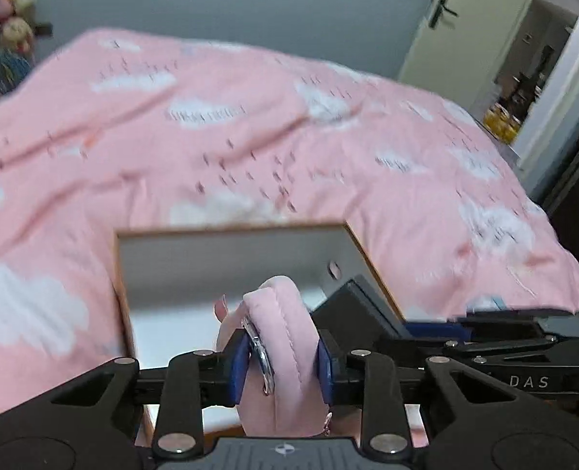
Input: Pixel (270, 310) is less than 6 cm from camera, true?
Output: No
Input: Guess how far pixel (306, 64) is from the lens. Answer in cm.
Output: 119.7 cm
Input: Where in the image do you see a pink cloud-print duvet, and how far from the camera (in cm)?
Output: (234, 137), 68.6 cm
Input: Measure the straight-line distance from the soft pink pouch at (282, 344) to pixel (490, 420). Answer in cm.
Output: 8.3 cm
